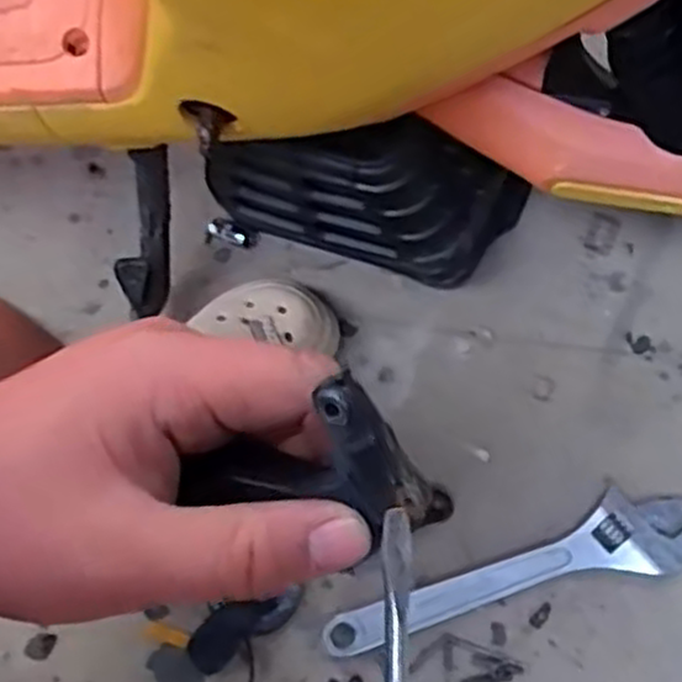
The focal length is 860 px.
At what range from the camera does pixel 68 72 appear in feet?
2.153

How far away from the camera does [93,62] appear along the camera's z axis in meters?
0.651

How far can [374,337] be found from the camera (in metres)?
0.850

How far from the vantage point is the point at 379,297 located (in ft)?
2.822

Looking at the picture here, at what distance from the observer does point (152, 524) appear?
0.215 m

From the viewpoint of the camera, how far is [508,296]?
84.2cm

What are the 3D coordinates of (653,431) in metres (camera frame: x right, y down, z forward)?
(0.300, 0.087, 0.787)

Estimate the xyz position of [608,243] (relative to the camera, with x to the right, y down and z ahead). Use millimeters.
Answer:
(273, -97, 849)

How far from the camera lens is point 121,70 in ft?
2.101

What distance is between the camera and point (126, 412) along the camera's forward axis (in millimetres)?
223

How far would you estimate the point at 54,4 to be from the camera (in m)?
0.659

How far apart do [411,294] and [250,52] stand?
14.58 inches

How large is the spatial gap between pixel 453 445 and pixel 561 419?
0.107 m

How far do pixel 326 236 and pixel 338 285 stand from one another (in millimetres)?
80

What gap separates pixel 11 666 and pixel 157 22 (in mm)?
579

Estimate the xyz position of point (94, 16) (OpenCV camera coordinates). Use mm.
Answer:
(-167, -224, 650)

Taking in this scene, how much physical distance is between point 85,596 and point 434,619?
1.930 feet
